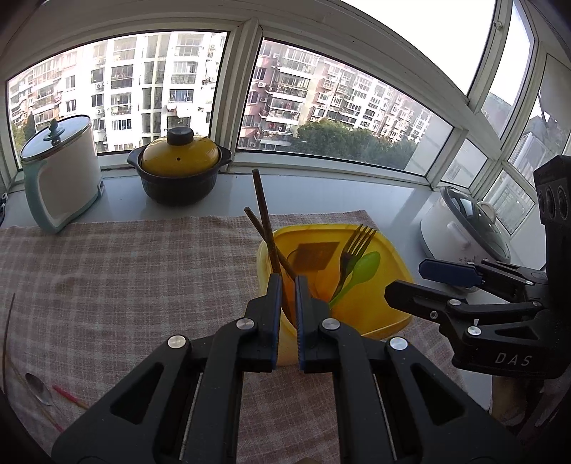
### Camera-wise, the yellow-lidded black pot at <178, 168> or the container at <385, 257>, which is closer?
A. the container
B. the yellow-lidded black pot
A

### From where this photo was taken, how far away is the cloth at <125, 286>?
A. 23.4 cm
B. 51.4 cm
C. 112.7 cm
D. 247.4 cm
A

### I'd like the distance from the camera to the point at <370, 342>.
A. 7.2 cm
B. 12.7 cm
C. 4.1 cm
A

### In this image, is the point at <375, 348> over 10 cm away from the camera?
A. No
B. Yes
A

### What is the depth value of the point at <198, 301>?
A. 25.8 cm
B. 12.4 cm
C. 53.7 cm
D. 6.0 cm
A

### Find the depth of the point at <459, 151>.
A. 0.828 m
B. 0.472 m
A

